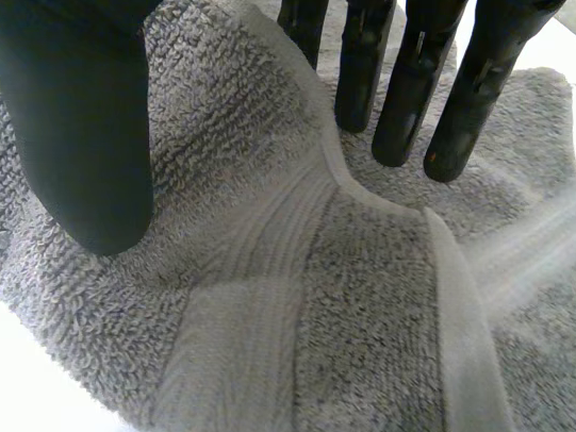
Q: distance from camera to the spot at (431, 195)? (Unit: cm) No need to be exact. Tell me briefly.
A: Looks like 22cm.
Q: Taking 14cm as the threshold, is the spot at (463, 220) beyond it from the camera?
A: Yes.
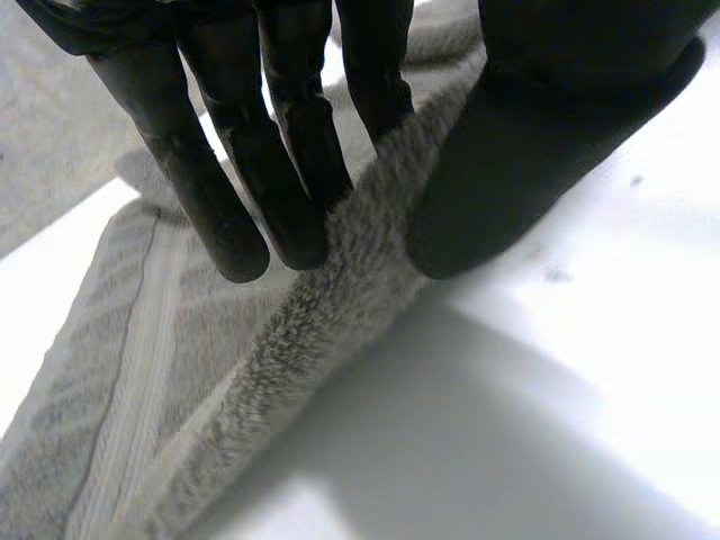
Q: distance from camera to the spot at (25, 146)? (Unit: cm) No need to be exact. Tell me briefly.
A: Looks like 59cm.
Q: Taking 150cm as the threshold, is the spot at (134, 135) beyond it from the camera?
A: No.
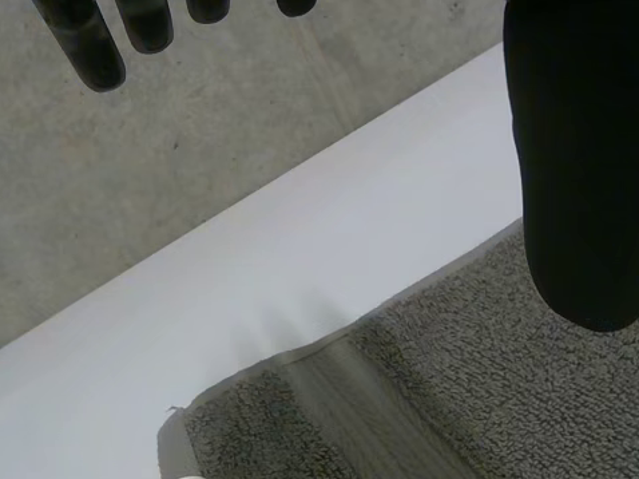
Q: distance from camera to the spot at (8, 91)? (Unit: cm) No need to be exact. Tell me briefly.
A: Looks like 55cm.
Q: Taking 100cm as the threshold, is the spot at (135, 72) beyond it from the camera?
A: No.
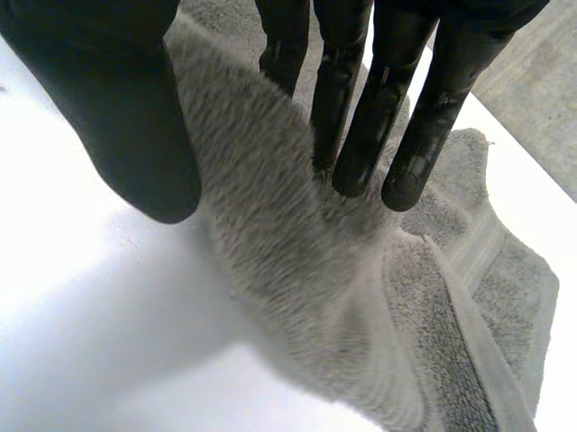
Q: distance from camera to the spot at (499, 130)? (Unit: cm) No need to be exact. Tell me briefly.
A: Looks like 58cm.
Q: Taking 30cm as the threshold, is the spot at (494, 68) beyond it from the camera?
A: Yes.
